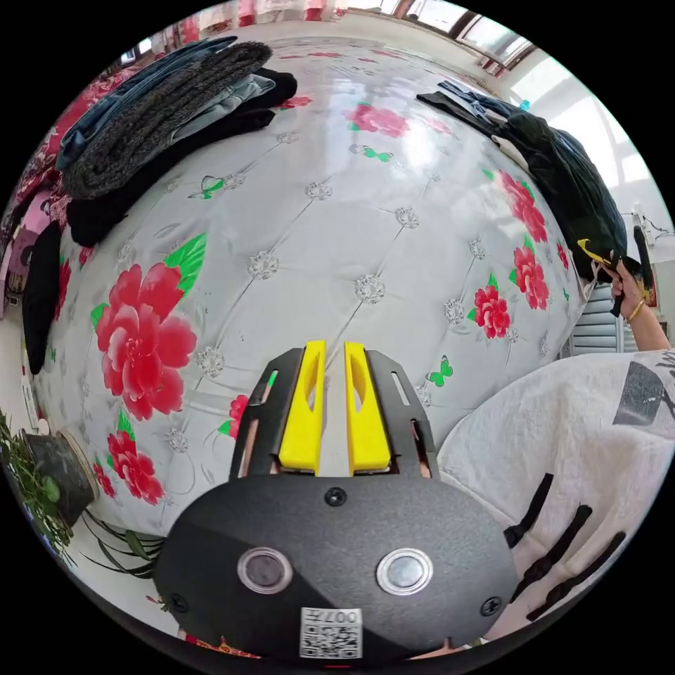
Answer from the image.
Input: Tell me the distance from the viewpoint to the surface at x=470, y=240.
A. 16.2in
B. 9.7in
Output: B.
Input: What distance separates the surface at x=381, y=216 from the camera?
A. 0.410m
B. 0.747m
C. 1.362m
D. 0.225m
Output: D.
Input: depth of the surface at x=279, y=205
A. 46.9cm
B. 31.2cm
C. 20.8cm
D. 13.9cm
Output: C.
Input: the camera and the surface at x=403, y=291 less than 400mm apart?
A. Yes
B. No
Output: A.
